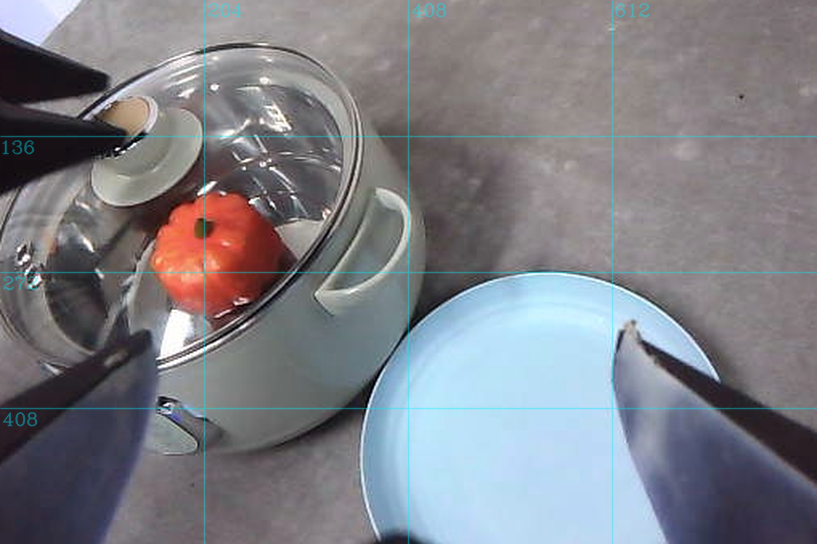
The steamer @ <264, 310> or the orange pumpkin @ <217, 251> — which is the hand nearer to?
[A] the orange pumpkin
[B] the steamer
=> B
